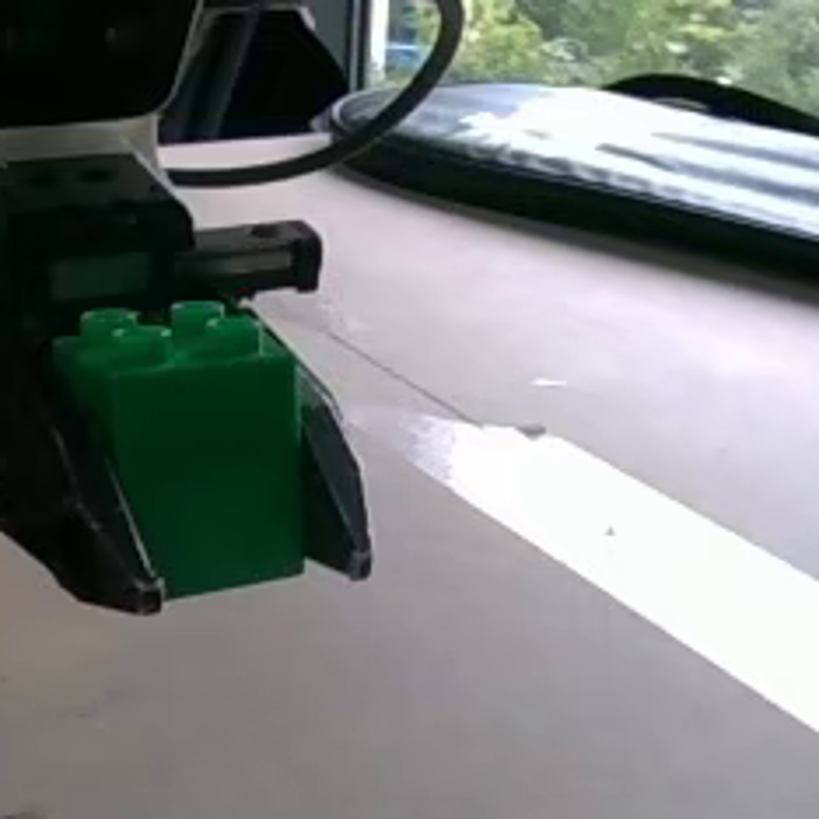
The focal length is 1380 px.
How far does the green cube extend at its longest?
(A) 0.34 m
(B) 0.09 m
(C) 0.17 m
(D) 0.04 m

(D)

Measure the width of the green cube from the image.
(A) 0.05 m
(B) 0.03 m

(B)

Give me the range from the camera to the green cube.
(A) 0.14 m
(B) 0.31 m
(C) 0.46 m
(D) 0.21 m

(D)

